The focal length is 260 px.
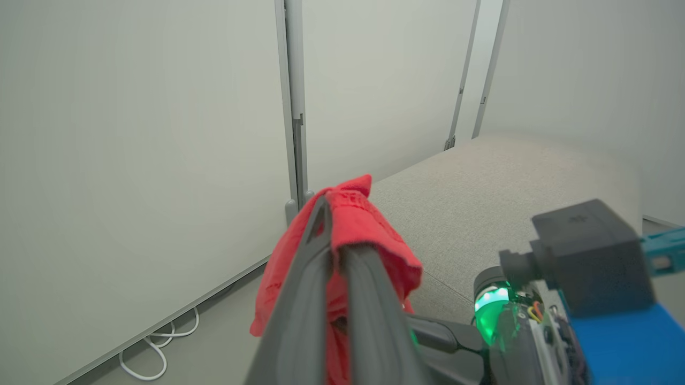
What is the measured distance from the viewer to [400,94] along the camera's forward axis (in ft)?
3.441

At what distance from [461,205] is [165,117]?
2.074ft

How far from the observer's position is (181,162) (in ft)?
1.804

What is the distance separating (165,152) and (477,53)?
142.9cm

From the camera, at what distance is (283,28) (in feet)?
2.059

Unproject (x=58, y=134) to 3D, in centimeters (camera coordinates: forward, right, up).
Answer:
(39.4, -45.8, 8.0)

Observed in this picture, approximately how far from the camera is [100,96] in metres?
0.421

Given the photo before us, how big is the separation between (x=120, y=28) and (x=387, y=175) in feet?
3.295

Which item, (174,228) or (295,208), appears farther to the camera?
(295,208)

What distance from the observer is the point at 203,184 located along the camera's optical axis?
602 mm

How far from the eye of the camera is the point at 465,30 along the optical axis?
1.236 meters

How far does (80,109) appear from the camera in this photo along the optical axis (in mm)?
406

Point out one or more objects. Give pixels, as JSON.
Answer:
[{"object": "cloth", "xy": [353, 225]}]

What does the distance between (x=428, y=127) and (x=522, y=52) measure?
0.512m

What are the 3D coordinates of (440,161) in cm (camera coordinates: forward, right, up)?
(81.8, 30.6, 7.1)

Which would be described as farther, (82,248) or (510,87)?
(510,87)

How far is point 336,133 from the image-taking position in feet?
2.879

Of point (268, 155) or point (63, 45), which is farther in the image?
point (268, 155)
